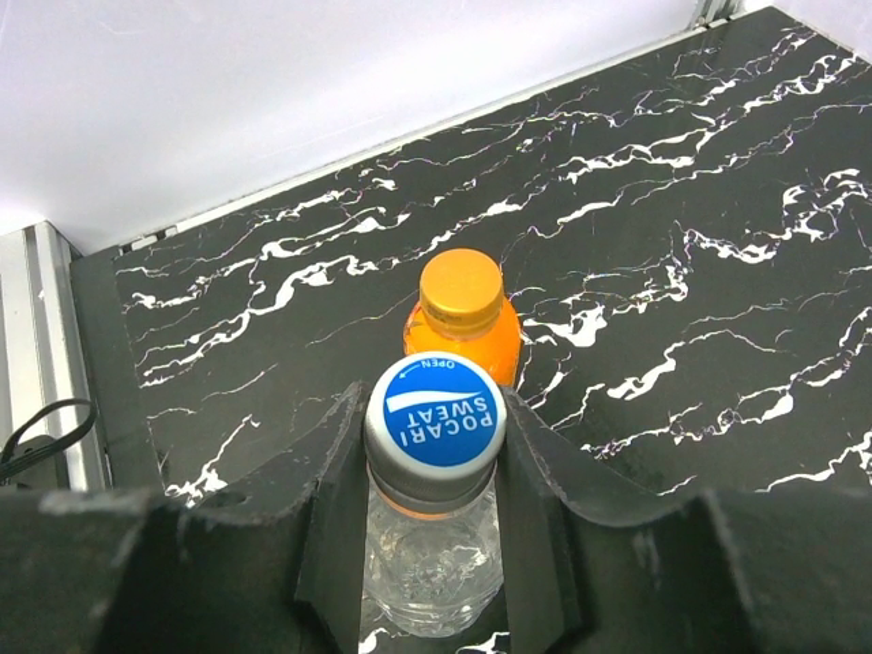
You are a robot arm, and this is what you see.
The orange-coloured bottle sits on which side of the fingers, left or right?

right

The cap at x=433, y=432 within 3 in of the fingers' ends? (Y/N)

Y

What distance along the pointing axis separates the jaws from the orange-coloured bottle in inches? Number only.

3.2

